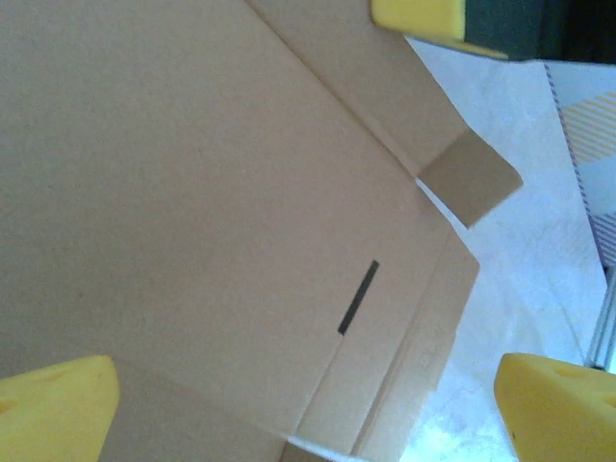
depth to the surface at (362, 31) (centimeters): 17.4
depth to the surface at (398, 247) (centimeters): 23.0
depth to the surface at (510, 93) (centimeters): 39.3
depth to the surface at (99, 47) (centimeters): 13.9
depth to the surface at (584, 363) (centimeters): 44.3
depth to the surface at (180, 83) (centimeters): 15.7
spatial distance the surface at (398, 247) to the surface at (510, 93) (centimeters): 27.6
the surface at (99, 47) distance from the surface at (321, 394) (centimeters): 17.7
